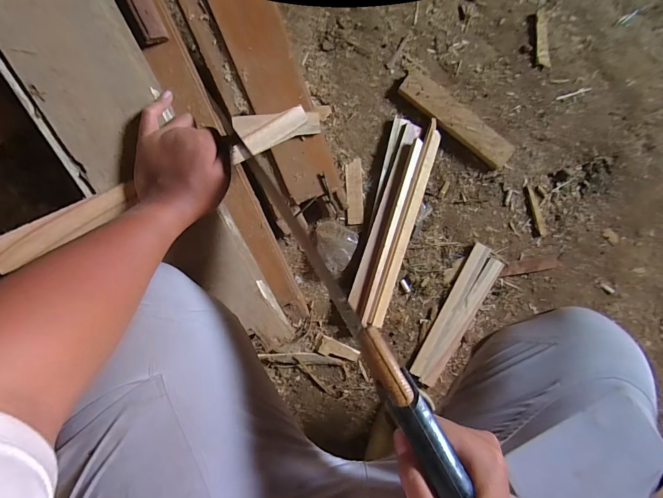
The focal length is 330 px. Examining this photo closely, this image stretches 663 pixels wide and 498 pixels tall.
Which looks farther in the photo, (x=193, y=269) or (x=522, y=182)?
(x=522, y=182)

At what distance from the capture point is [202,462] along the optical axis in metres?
0.298

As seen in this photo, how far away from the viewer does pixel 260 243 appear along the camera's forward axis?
1.841 feet

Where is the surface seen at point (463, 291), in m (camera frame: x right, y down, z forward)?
(0.267, 0.086, 0.651)

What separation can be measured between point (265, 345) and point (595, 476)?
1.362 feet

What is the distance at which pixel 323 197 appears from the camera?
615 millimetres

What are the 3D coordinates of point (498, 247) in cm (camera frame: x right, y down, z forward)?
(34.4, -0.2, 66.9)

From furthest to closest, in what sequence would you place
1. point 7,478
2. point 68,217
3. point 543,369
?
point 68,217 > point 543,369 > point 7,478

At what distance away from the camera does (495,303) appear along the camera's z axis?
0.677 metres

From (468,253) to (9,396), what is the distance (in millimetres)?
657

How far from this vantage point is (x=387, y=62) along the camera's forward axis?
652 millimetres

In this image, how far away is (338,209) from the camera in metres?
0.621

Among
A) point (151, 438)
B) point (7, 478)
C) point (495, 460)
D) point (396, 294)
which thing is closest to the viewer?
point (7, 478)

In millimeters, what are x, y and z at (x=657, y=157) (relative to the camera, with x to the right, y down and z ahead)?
(691, -192, 677)

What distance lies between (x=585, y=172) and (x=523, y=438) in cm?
61.0

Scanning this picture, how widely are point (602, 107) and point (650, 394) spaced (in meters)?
0.586

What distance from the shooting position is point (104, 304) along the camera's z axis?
263 mm

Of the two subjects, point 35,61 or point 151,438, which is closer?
point 151,438

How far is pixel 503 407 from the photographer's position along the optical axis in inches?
14.19

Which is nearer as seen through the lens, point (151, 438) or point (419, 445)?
point (419, 445)

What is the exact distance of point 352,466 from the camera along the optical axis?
384 millimetres

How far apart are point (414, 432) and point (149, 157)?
0.388 metres

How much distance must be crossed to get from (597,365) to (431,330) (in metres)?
0.329
